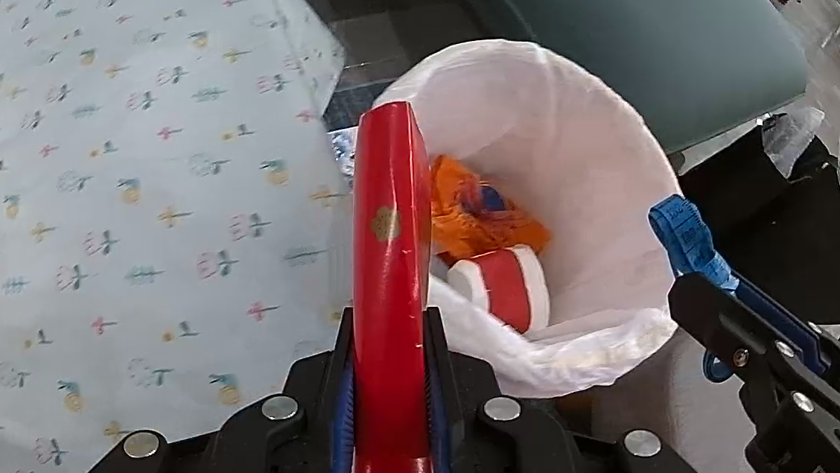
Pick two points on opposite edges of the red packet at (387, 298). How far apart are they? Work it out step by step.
Real size: about 1.5 cm
Edges: (354, 299), (426, 298)
Size in pixels = sqrt((426 - 354)^2 + (299 - 298)^2) = 72 px
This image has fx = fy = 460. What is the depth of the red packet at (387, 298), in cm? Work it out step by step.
Distance from the camera = focal length * real size / size in pixels = 460 * 1.5 / 72 = 9.6 cm
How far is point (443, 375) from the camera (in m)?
0.084
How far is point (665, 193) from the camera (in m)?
0.314
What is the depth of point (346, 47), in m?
0.923
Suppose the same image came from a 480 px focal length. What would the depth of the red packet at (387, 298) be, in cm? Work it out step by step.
Distance from the camera = focal length * real size / size in pixels = 480 * 1.5 / 72 = 10.0 cm
